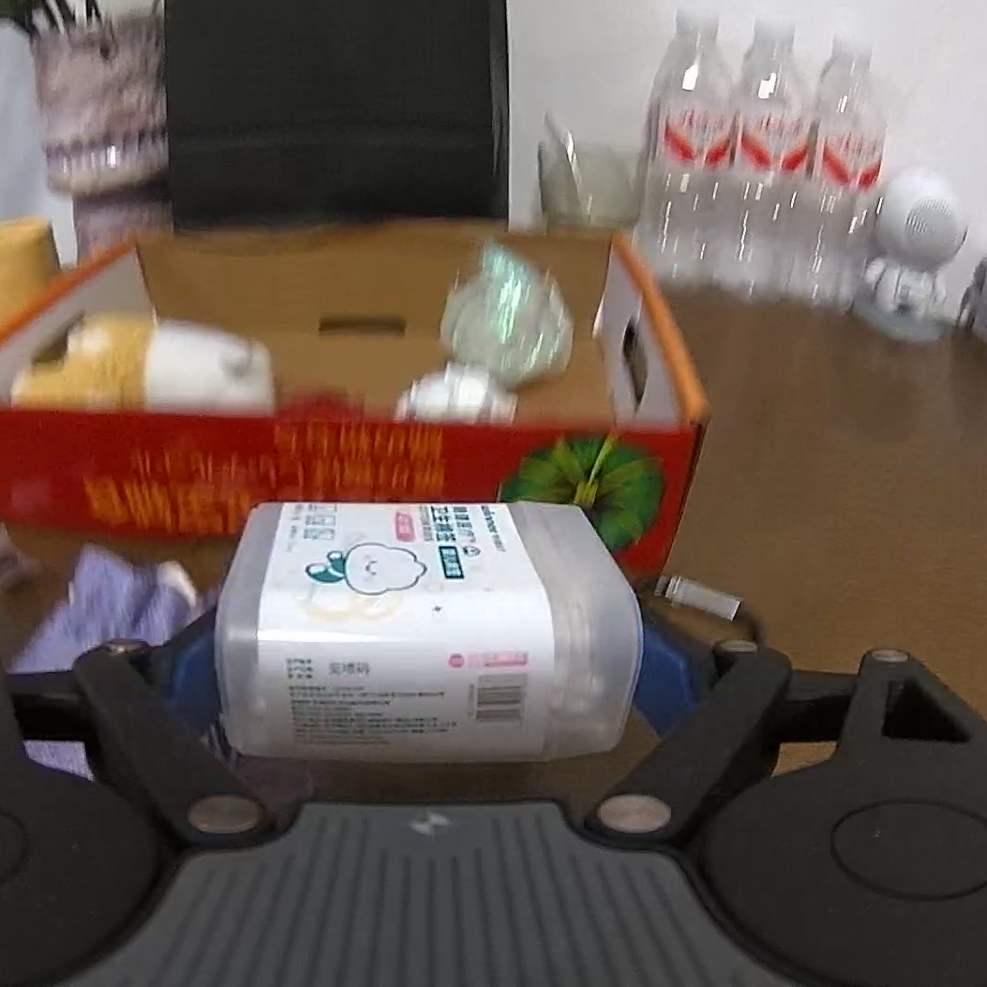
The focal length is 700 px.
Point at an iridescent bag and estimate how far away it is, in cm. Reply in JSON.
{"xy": [507, 322], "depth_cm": 36.1}
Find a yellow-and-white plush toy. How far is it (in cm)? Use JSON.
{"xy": [151, 360], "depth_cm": 33.0}
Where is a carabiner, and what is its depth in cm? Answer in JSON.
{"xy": [699, 599], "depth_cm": 24.5}
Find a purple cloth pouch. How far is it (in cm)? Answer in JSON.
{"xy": [104, 613], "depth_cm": 19.8}
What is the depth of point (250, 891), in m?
0.045
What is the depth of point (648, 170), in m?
0.484
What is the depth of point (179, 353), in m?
0.330
